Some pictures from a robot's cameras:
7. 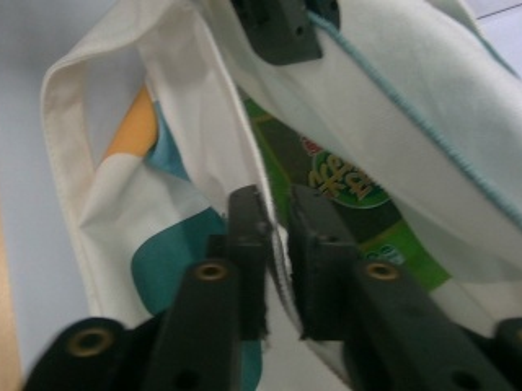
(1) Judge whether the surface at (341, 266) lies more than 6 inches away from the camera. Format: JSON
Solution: {"value": false}
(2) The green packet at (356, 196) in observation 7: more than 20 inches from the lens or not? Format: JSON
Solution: {"value": false}
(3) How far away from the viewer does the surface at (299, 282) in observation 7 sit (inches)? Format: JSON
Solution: {"value_in": 3.3}
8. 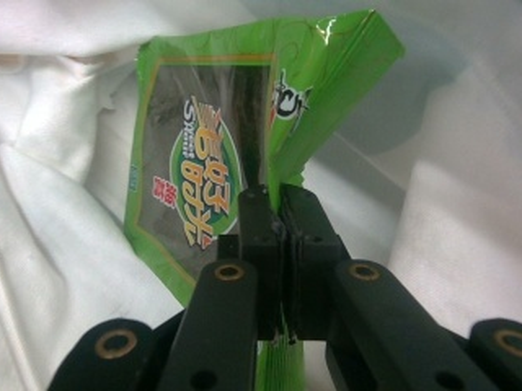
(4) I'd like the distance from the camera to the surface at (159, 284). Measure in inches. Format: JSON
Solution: {"value_in": 7.1}
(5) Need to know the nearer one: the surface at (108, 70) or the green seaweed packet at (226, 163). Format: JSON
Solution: {"value": "green seaweed packet at (226, 163)"}
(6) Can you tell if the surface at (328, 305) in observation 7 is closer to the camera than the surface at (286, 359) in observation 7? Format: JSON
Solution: {"value": true}
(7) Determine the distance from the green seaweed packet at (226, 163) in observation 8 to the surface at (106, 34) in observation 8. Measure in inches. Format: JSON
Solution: {"value_in": 4.3}
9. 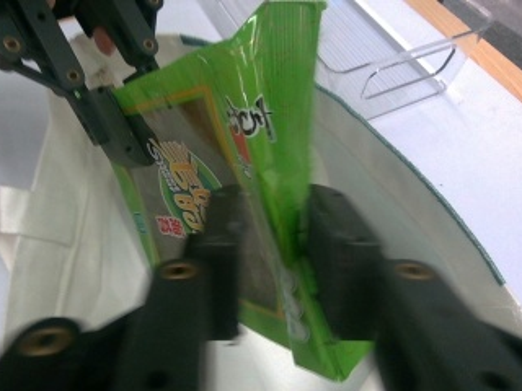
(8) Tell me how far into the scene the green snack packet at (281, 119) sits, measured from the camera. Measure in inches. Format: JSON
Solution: {"value_in": 3.4}
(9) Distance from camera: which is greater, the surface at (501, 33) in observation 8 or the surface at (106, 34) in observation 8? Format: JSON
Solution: {"value": "surface at (106, 34) in observation 8"}
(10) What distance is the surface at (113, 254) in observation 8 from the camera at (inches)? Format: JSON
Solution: {"value_in": 7.0}
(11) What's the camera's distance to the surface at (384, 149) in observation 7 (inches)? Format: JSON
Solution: {"value_in": 4.4}
